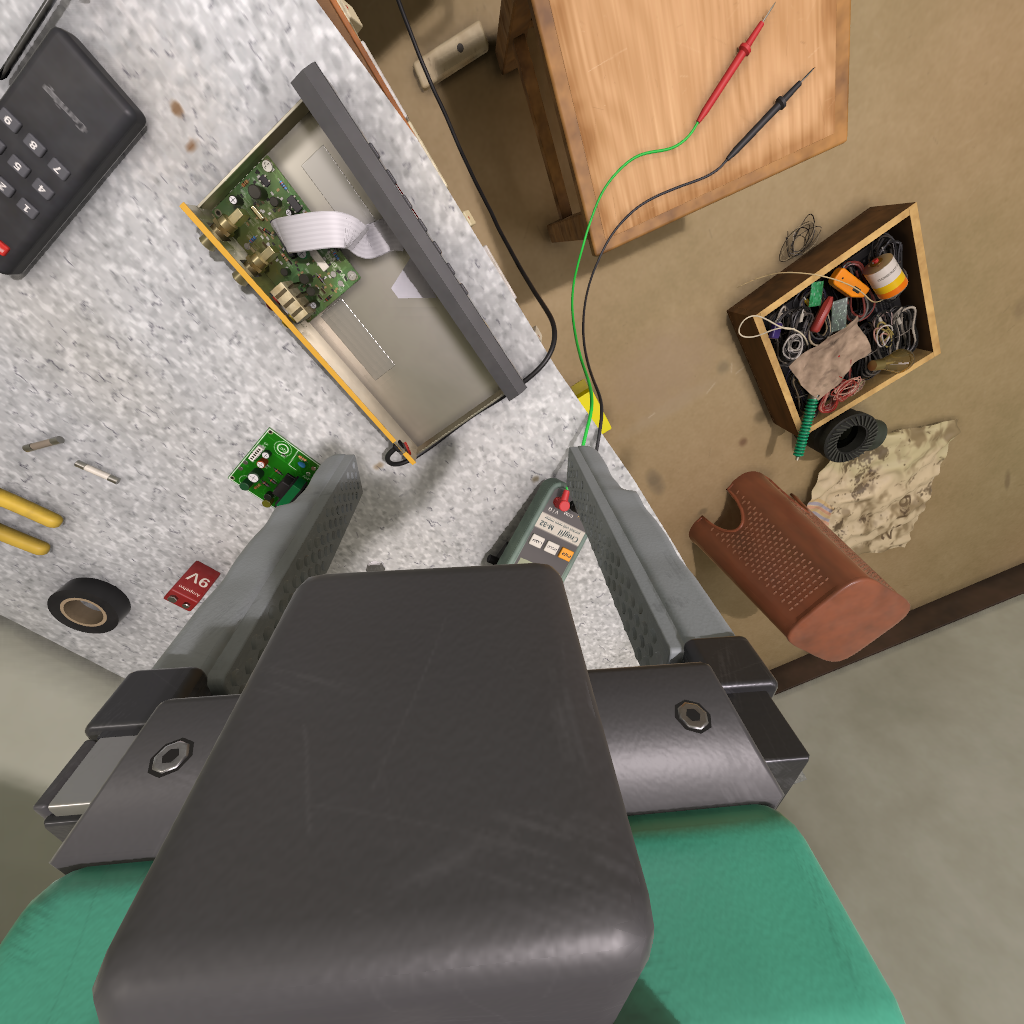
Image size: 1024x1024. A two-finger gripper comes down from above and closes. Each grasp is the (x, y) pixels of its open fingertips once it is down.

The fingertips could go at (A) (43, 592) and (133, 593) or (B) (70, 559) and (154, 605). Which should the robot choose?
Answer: A

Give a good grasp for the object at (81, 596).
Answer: [[51, 579], [134, 622]]

